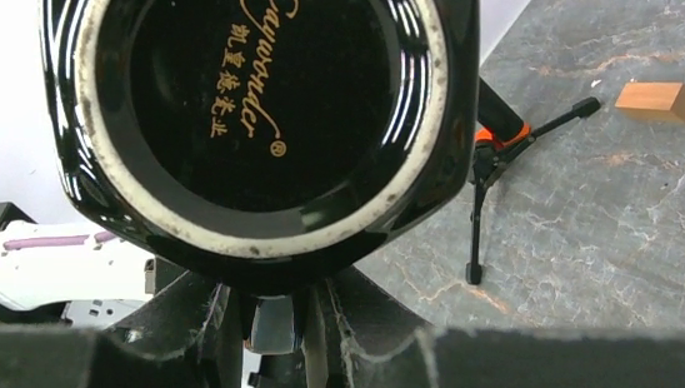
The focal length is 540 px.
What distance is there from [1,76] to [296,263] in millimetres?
742

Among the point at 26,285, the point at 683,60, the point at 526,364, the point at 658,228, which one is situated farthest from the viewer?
the point at 683,60

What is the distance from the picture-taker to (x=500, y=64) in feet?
2.271

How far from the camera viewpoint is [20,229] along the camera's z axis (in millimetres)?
421

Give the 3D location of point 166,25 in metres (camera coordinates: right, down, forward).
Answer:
(-0.026, -0.025, 0.077)

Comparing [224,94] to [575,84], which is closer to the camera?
[224,94]

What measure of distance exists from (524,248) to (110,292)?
0.378m

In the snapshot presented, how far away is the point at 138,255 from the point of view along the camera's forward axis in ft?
1.207

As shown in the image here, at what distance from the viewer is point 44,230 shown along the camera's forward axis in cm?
41.2

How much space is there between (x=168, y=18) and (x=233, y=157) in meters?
0.023

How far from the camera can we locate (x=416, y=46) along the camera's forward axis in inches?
3.16

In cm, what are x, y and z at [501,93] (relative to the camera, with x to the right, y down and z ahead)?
(18.9, -12.2, 66.8)

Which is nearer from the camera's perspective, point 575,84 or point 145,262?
point 145,262

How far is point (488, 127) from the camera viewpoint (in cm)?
59.5

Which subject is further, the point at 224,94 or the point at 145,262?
the point at 145,262

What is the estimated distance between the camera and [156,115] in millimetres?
79

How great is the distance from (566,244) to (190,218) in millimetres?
483

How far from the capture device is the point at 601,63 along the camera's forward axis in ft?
1.840

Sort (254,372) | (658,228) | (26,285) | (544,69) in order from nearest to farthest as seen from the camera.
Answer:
(26,285) → (658,228) → (254,372) → (544,69)

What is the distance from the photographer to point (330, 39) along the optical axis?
0.273 ft

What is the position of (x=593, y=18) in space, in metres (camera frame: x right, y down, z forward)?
(0.263, -0.187, 0.596)

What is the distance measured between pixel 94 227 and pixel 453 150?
1.238 ft

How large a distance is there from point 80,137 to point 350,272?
5.5cm
